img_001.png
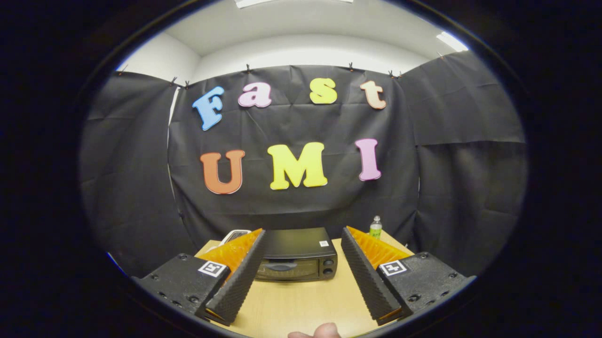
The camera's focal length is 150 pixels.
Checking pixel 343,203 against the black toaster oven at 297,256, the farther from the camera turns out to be pixel 343,203.
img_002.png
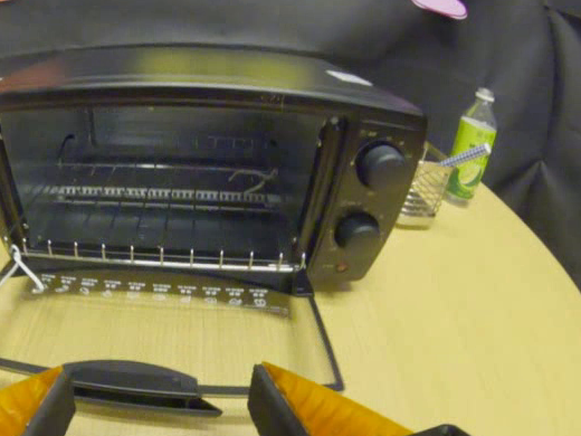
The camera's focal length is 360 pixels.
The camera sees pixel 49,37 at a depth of 485 mm.
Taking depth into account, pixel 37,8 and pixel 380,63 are 695 mm apart.
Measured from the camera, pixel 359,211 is 293 mm away.
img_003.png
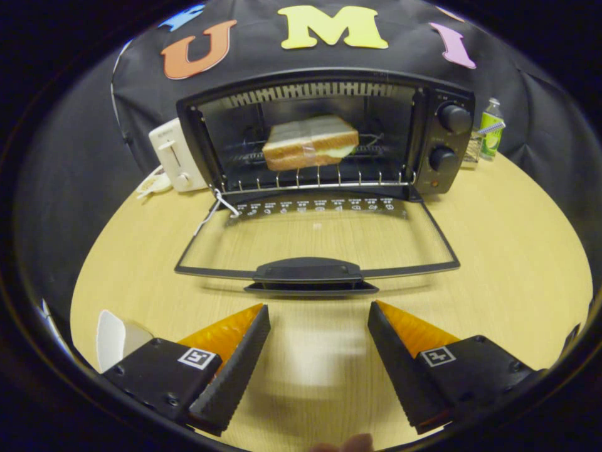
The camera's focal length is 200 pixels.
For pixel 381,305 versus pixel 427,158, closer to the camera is pixel 381,305.
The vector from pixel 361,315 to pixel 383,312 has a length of 39 mm.
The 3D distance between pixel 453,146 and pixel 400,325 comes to 232 mm.
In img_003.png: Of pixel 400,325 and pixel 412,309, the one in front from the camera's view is pixel 400,325.
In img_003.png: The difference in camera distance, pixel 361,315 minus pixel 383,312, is 33 mm.
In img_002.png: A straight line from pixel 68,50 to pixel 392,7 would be 672 mm long.
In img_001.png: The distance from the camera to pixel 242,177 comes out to 861 mm.
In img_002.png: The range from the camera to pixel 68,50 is 512 mm.
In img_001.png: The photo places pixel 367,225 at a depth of 921 mm.
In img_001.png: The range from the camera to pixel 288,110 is 892 mm.
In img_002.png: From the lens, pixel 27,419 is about 74 mm away.
